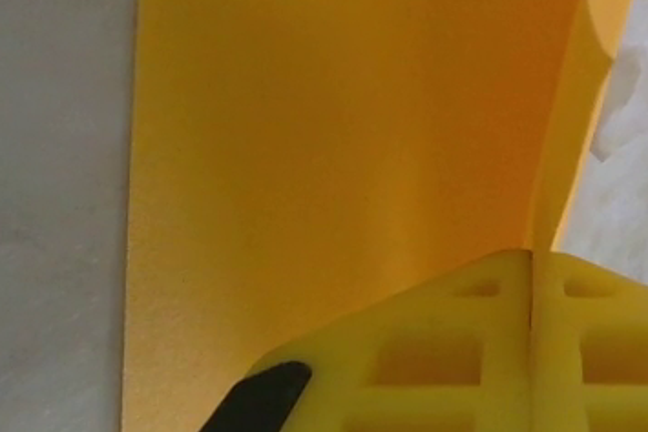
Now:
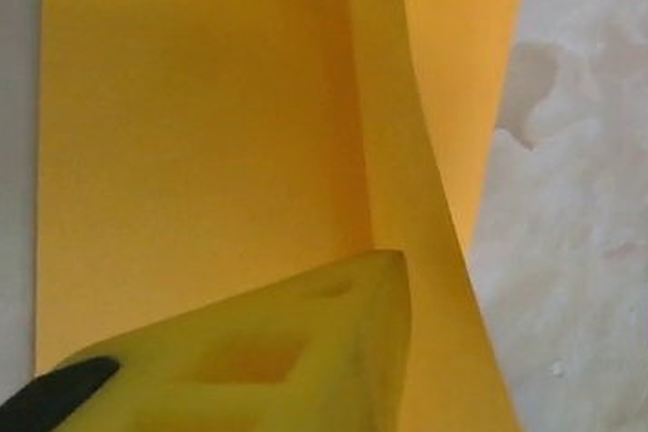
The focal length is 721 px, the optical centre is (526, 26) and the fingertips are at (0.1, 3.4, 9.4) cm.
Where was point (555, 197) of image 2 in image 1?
[620, 208]
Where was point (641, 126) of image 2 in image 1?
out of view
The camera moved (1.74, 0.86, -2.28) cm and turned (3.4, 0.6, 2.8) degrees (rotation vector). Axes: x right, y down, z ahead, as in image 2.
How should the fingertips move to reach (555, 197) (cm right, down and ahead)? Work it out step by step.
Match in image 1: (620, 208)
Lens distortion: small
With the camera's turn undone = (620, 208) rotated by (-3.4, -0.6, -2.8) degrees = (624, 249)
Parallax in x = 624 − 555 = 69 px
Pixels from centre = 624 − 526 = 98 px
Depth = (focal length × move right − pixels from centre × move ahead) / parallax = (721 × 1.74 − 98 × (-2.28)) / 69 = (1254.54 − (-223.44)) / 69 = 1477.98 / 69 = 21.4 cm
Right of the camera = (x − centre x) × depth / focal length = (555 − 526) × 21.4 / 721 = 0.9 cm
Down from the camera = (y − centre y) × depth / focal length = (197 − 26) × 21.4 / 721 = 5.1 cm
Offset = (right, down, depth) − fingertips = (0.9, 5.1, 21.4) − (0.1, 3.4, 9.4) = (0.8, 1.7, 12.0) cm
Would the fingertips close on that exact spot? no
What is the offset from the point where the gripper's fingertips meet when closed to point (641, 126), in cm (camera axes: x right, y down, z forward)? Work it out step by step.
Match in image 1: out of view, so can't triangulate
Estimated depth ≈ 24.4 cm
Right of the camera = (x − centre x) × depth / focal length = (641 − 526) × 24.4 / 721 = 3.9 cm
Down from the camera = (y − centre y) × depth / focal length = (126 − 26) × 24.4 / 721 = 3.4 cm
Offset = (right, down, depth) − fingertips = (3.9, 3.4, 24.4) − (0.1, 3.4, 9.4) = (3.8, 0.0, 15.0) cm
Would the fingertips close on that exact spot? no
